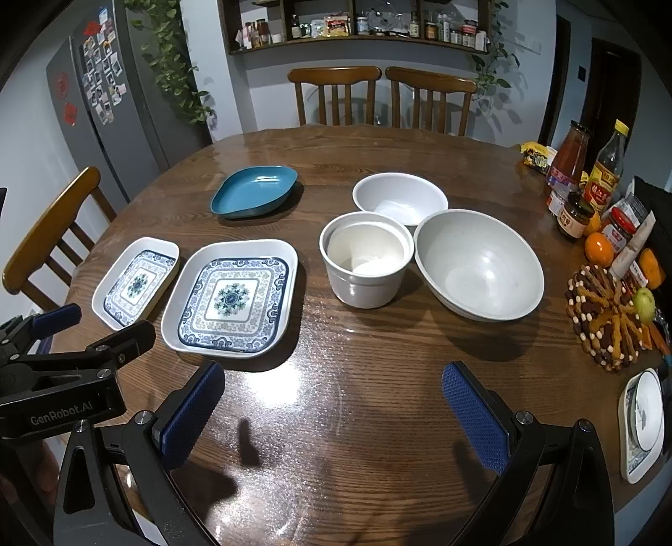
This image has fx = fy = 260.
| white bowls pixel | (479, 264) |
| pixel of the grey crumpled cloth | no grey crumpled cloth visible |
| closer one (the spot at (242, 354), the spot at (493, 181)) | the spot at (242, 354) |
